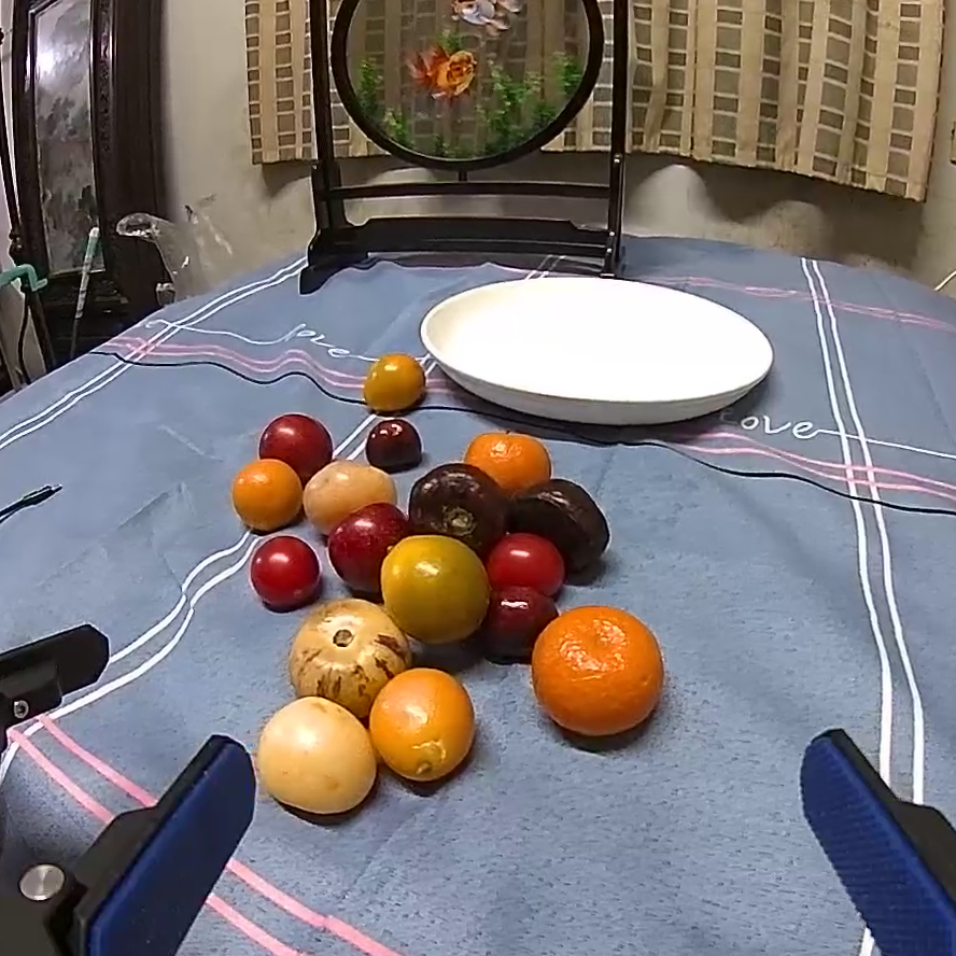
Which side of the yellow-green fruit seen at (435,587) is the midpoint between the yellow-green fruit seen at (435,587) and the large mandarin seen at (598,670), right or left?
right
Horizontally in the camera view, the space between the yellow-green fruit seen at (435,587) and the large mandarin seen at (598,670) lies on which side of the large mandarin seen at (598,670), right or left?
left
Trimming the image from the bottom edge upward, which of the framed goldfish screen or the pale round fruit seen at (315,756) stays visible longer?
the framed goldfish screen
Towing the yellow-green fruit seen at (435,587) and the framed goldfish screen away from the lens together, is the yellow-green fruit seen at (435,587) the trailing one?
yes
